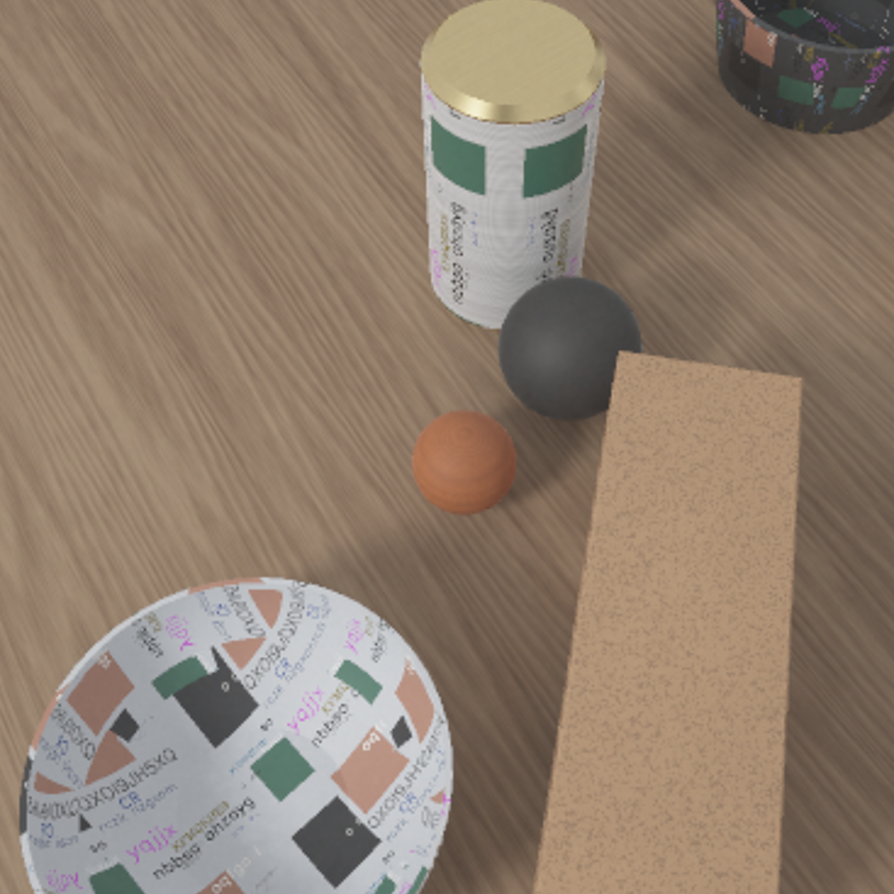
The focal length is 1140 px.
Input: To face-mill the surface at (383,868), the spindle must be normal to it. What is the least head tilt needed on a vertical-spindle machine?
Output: 42°
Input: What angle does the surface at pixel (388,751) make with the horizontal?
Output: 40°
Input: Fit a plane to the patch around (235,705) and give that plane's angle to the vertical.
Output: 58°
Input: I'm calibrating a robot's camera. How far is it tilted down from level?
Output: 57°
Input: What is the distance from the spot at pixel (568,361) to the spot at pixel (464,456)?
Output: 5.4 cm
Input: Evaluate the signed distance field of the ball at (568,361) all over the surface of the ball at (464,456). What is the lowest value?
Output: 1.5 cm
